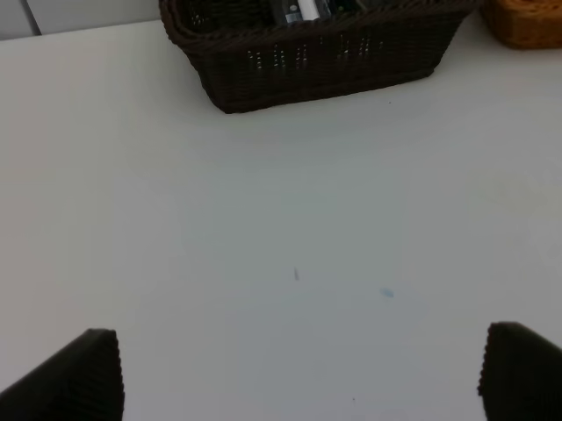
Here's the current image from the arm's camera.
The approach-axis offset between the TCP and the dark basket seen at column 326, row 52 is 40.8 centimeters.
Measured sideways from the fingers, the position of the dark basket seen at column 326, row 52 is 3.6 centimeters to the right.
